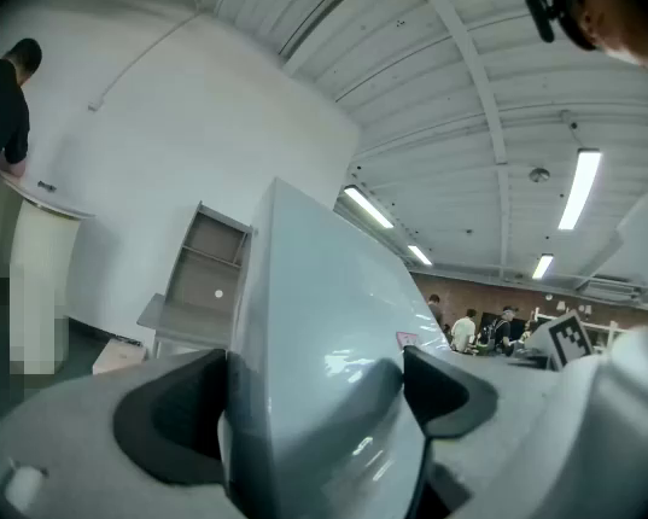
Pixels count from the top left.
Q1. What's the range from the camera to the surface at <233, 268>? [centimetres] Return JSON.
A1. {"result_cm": 114.3}

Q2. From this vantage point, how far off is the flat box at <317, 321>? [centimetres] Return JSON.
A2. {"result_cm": 8.6}

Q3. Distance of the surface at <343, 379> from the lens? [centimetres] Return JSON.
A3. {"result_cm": 7.5}

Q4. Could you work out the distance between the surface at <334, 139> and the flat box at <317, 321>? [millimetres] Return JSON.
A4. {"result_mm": 1903}

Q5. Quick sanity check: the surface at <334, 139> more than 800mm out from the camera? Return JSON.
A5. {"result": true}

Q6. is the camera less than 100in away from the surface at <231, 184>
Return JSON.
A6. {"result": true}

